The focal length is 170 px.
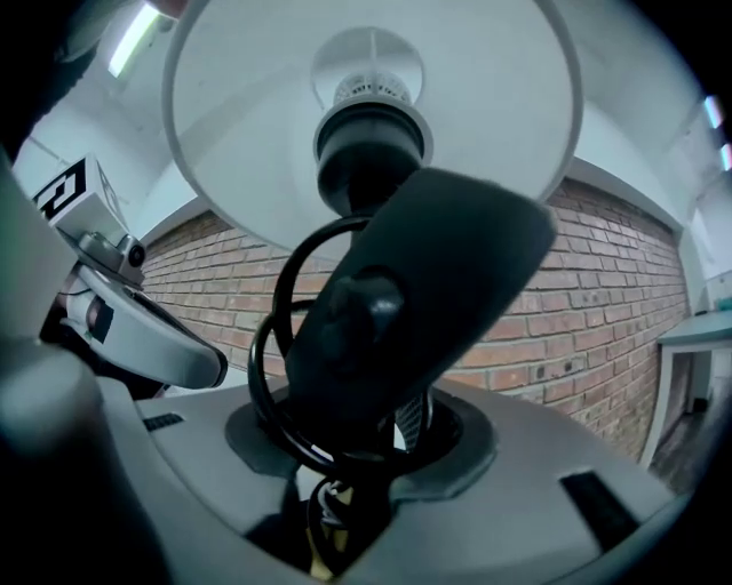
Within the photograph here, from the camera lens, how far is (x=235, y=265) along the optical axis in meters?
0.554

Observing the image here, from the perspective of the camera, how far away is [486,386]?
0.321m

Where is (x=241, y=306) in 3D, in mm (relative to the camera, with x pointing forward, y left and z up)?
(500, 410, -58)

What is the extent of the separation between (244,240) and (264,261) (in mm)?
172

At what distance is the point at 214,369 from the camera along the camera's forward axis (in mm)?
73

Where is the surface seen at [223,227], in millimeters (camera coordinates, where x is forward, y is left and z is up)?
(636, 651, 282)

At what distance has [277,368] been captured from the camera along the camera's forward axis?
427 millimetres

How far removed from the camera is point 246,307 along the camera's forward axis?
0.496 meters

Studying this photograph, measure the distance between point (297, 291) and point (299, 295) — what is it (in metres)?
0.011

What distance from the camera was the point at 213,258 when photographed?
0.600 metres

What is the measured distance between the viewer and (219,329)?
0.501 m

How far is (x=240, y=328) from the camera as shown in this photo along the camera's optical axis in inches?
18.98

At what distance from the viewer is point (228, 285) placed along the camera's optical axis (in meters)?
0.538

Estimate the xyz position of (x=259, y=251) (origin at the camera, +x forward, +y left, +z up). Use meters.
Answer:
(0.542, 0.373, 0.131)
